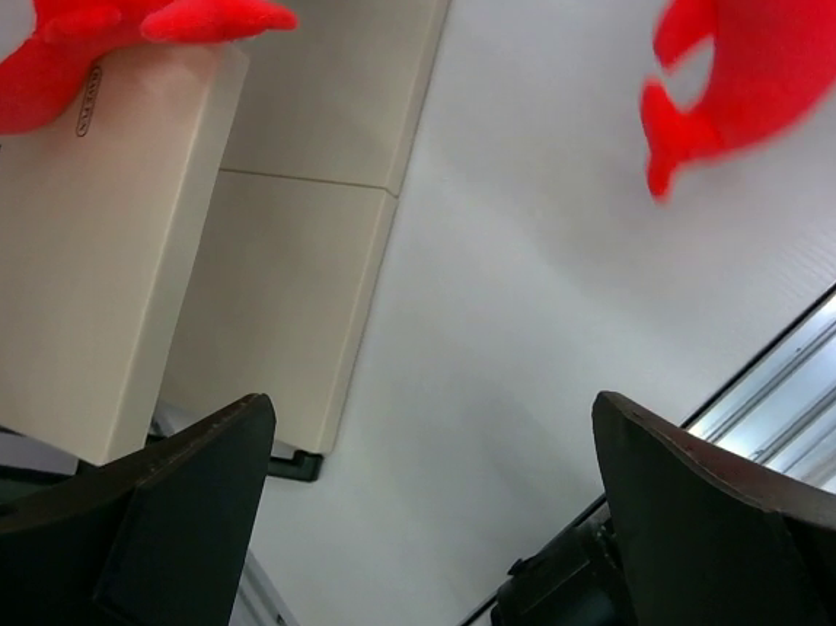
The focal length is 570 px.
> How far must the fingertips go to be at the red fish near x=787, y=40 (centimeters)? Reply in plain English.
The distance separating the red fish near x=787, y=40 from the fingertips is 23.0 centimeters.
